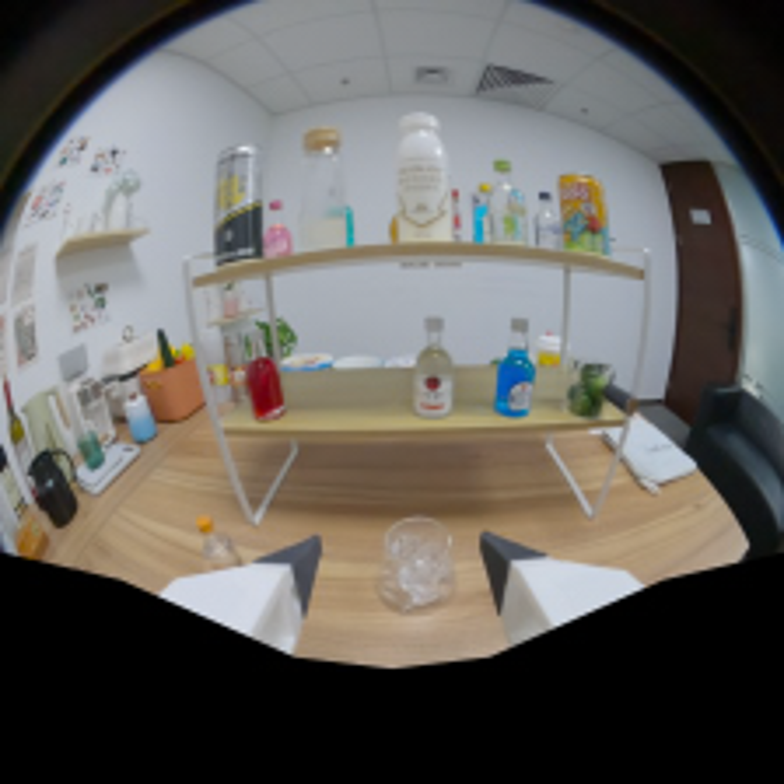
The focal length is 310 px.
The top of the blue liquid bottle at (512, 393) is 253 mm above the table.
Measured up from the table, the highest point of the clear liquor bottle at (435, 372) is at 252 mm.
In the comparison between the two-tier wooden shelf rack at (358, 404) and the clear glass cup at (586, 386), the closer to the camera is the clear glass cup.
